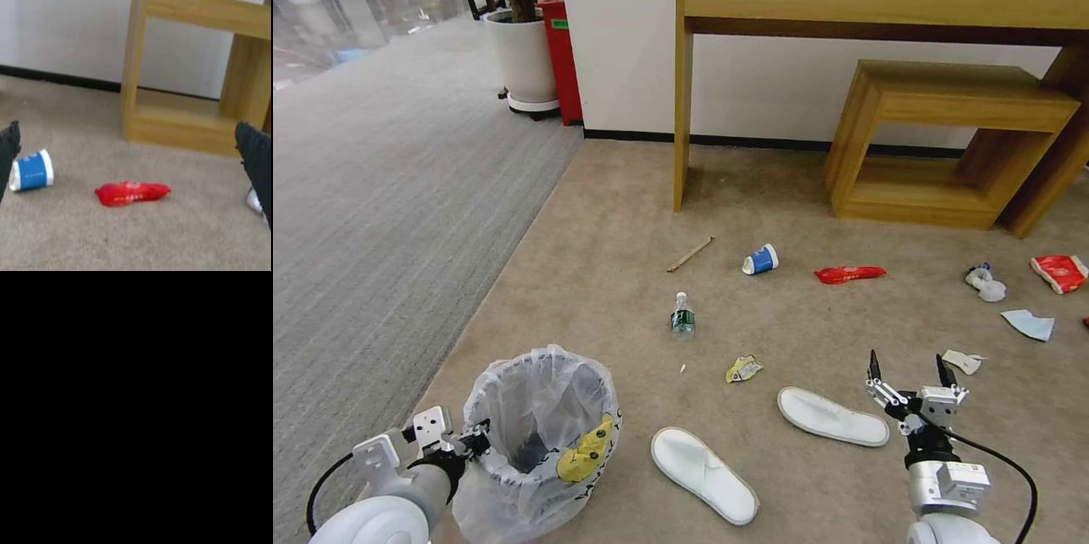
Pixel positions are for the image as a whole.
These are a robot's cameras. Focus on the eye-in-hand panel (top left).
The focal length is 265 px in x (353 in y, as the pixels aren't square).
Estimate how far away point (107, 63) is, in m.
1.599
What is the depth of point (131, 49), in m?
1.154
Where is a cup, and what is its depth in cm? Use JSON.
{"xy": [31, 170], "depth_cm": 73.7}
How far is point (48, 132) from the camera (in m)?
1.058
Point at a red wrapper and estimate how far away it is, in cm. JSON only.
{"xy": [132, 193], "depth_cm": 76.5}
